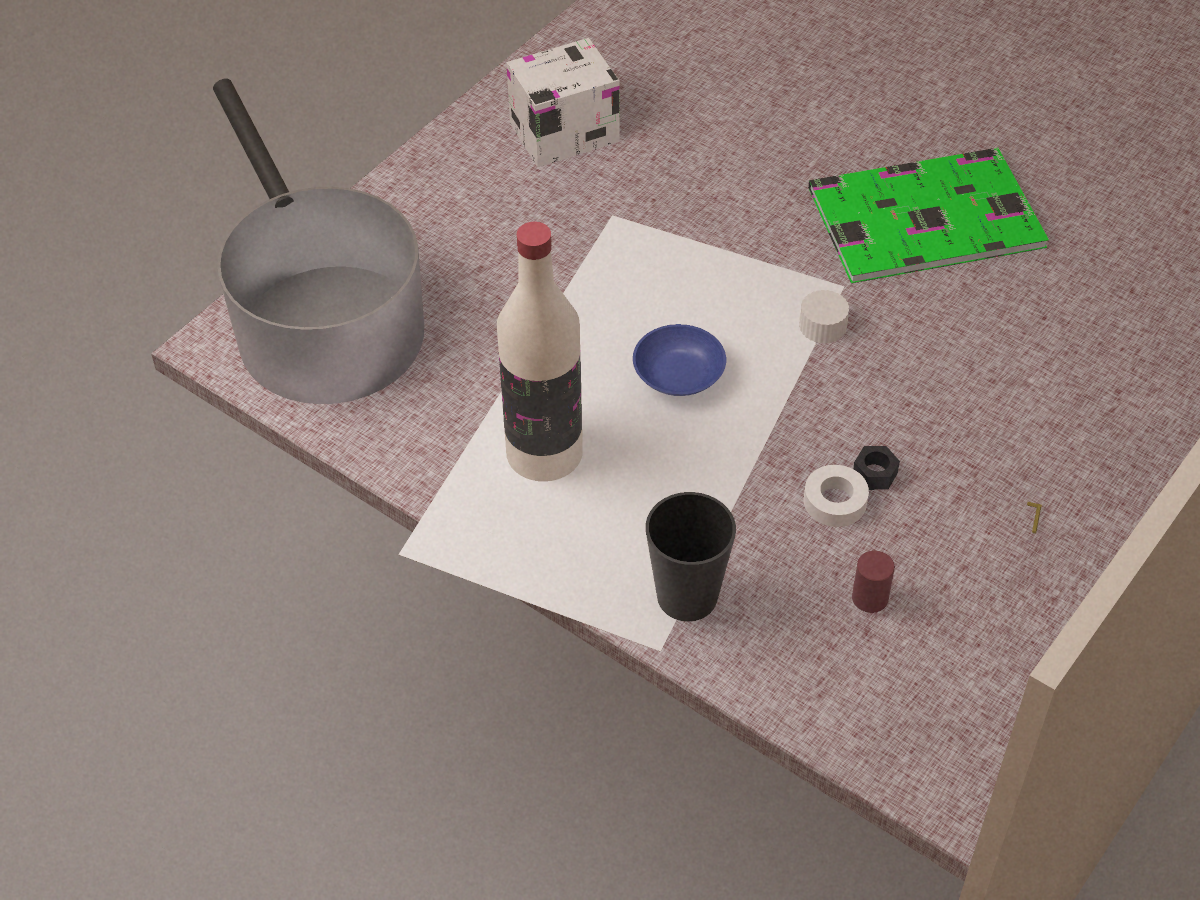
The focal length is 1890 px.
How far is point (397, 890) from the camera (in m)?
2.440
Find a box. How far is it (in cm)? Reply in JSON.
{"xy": [563, 101], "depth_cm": 207.8}
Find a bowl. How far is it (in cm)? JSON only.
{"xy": [679, 359], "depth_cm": 194.6}
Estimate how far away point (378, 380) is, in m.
1.917
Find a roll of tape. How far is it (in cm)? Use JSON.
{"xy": [833, 509], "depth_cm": 180.6}
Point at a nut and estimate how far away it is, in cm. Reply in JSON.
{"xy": [880, 459], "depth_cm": 185.5}
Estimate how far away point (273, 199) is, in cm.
194.1
